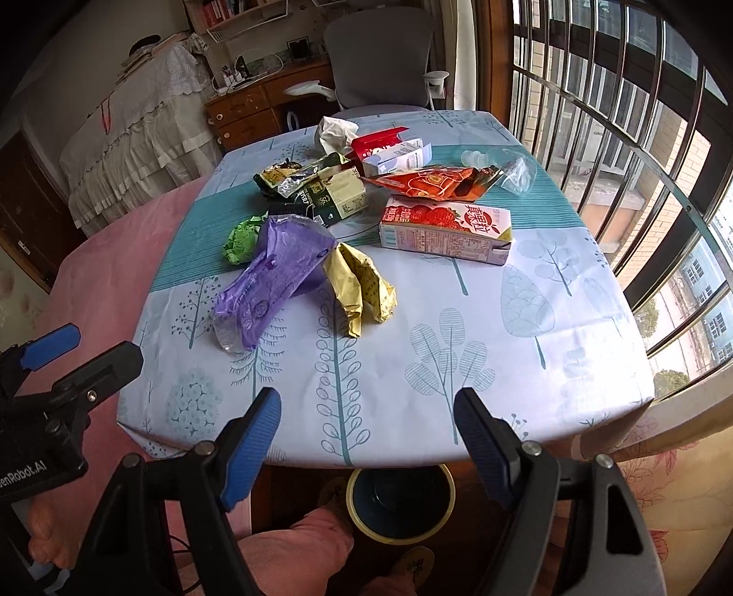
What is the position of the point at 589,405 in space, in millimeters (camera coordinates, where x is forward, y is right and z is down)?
(184, 200, 80)

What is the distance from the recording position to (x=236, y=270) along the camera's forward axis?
33.1 centimetres

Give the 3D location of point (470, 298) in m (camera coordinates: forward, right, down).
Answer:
(0.259, 0.100, -0.017)

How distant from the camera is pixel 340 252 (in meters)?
0.248

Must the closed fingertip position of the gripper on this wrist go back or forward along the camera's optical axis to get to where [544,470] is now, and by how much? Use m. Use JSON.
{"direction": "back", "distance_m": 0.071}

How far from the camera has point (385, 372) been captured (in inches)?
9.33

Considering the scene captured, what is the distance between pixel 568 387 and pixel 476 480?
0.683 metres

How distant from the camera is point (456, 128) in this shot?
446 millimetres

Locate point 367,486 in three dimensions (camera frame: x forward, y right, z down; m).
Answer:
(0.671, 0.001, 0.468)

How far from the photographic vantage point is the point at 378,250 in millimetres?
307

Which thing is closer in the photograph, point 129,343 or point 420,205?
point 129,343

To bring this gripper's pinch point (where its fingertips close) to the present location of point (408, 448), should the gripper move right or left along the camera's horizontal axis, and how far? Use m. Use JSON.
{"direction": "right", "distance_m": 0.032}

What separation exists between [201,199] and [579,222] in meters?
0.656

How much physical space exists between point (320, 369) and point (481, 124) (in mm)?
564

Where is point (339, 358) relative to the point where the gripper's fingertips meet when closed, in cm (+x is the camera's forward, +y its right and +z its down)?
(12.0, -2.6, 0.2)

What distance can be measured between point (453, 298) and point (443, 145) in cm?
32.5

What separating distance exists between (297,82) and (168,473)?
147.7cm

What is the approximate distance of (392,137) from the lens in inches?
14.56

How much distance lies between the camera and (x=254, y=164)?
0.486m

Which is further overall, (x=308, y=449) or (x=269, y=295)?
(x=269, y=295)

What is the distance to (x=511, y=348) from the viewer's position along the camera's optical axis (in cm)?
22.7

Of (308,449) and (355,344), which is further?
(355,344)

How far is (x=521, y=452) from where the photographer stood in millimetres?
68

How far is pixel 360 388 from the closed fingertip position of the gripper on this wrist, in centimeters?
10.8

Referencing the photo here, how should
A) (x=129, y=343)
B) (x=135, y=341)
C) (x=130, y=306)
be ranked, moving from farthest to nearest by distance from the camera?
(x=130, y=306) → (x=135, y=341) → (x=129, y=343)

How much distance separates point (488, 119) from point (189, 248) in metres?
0.650

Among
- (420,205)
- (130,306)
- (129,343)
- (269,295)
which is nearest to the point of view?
(129,343)
